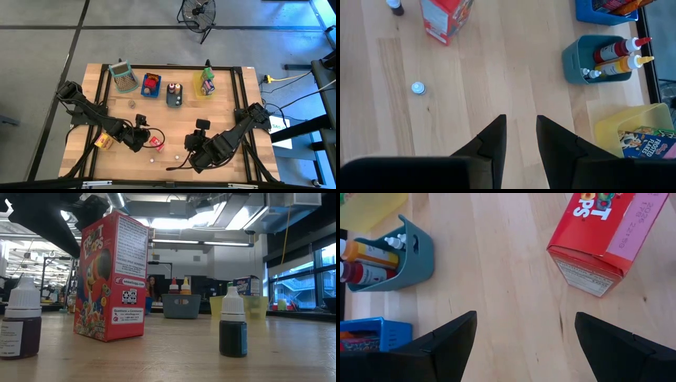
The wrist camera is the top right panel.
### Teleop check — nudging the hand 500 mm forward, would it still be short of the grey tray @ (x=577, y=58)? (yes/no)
no

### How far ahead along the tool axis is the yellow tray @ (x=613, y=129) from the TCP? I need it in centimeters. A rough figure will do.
22 cm.

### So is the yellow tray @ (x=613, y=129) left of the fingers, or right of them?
Right, judging by the image.

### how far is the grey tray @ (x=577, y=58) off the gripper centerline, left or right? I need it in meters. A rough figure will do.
Maybe 0.13 m right.

